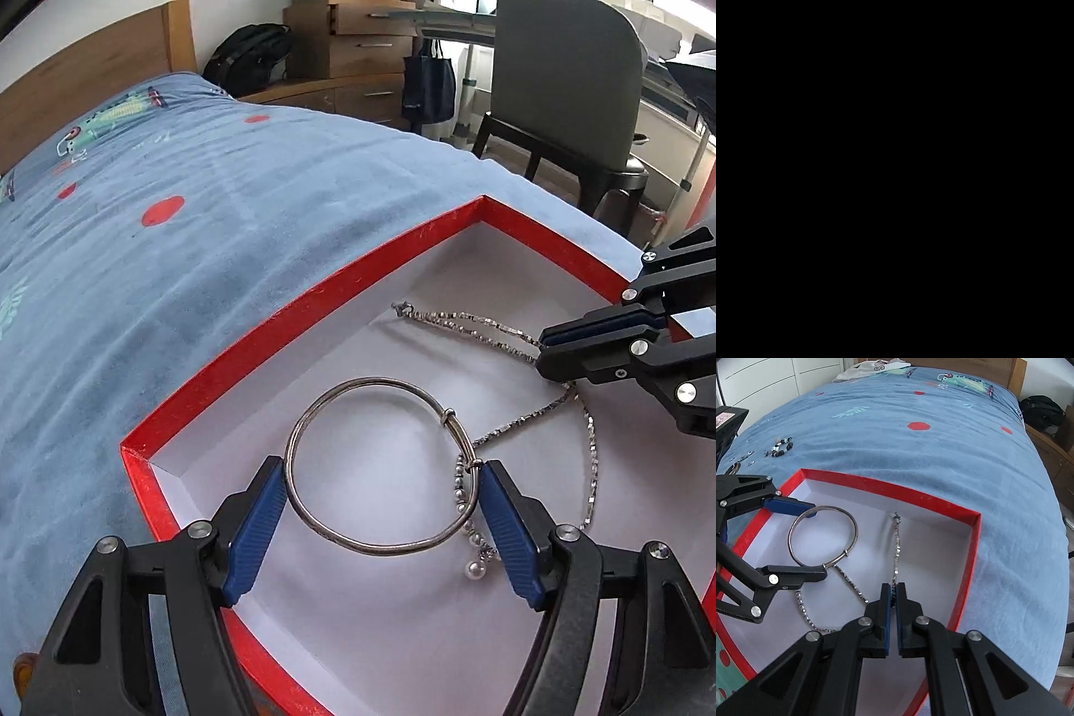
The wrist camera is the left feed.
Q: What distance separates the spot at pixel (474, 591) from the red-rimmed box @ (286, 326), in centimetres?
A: Approx. 11.2cm.
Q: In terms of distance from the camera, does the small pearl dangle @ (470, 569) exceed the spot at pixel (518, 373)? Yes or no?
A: No.
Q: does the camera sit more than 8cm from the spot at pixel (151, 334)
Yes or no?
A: Yes.
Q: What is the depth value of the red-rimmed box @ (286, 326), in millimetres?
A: Approx. 116mm.
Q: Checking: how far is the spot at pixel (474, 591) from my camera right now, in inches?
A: Approx. 3.5in.
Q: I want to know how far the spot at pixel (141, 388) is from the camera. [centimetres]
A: Approx. 13.4cm.
